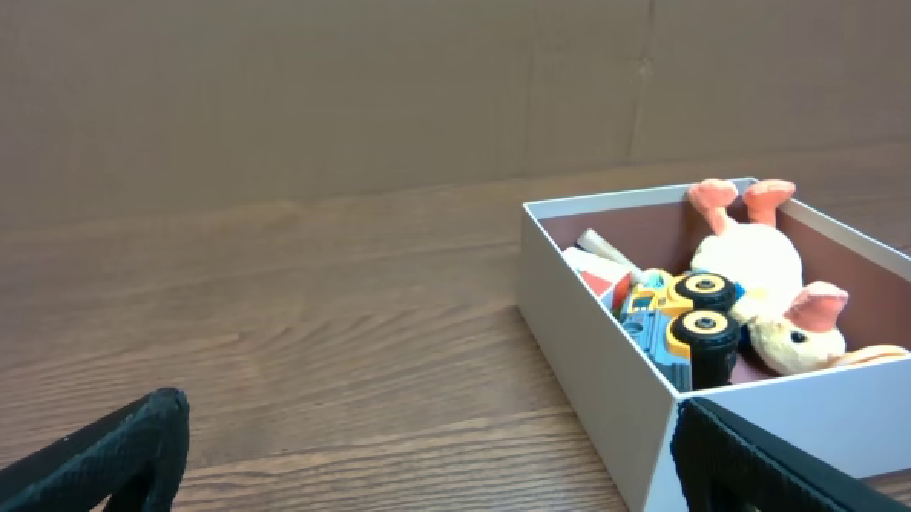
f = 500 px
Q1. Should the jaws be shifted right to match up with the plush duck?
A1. yes

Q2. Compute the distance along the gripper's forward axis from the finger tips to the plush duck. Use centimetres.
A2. The plush duck is 18.7 cm ahead.

